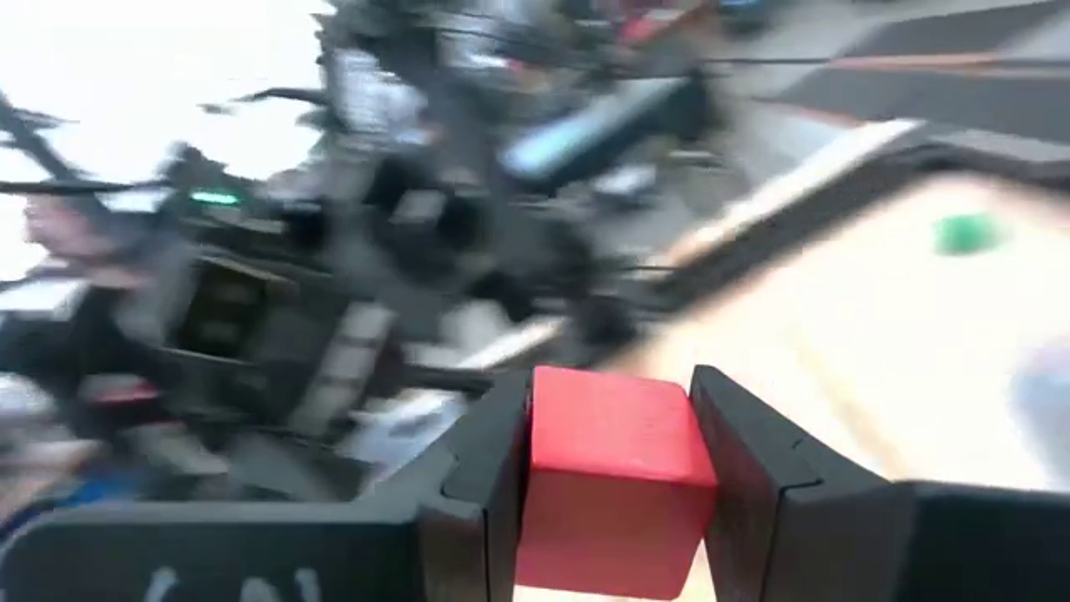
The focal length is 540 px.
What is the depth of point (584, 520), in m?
0.09
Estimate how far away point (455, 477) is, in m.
0.06
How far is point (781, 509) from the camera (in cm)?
6.1
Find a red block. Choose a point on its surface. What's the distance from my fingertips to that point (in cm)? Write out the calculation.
Where the fingertips would meet: at (593, 395), depth ≈ 10.9 cm
Red block: at (622, 484), depth ≈ 8.1 cm
Ahead = object depth − fingertip depth = 8.1 − 10.9 = -2.8 cm
Right of the fingertips ≈ 0.2 cm
Down from the fingertips ≈ 0.9 cm
Total distance = √(ahead² + right² + down²) = √((-2.8)² + 0.2² + 0.9²) = 2.9 cm
